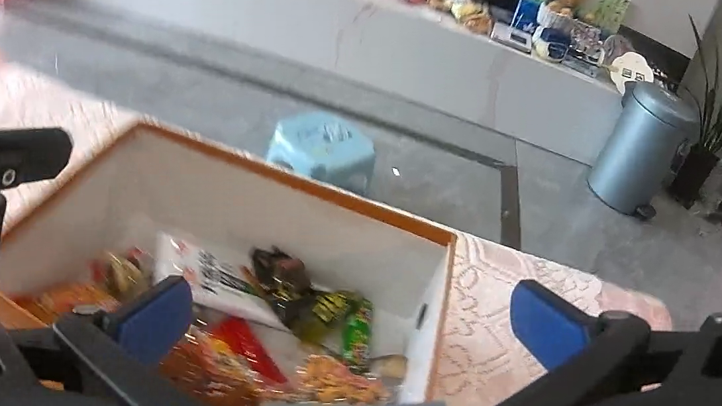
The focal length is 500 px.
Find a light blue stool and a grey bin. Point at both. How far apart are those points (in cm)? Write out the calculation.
Light blue stool: at (320, 143), depth ≈ 111.8 cm
Grey bin: at (638, 150), depth ≈ 137.5 cm
Gap in the image plane ≈ 96.4 cm
Depth gap = 137.5 - 111.8 = 25.7 cm
Distance = sqrt(gap in the image plane^2 + depth gap^2) = sqrt(96.4^2 + 25.7^2) = 99.8 cm
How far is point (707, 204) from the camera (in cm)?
163.0
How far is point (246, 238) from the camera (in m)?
0.44
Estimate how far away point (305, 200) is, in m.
0.40
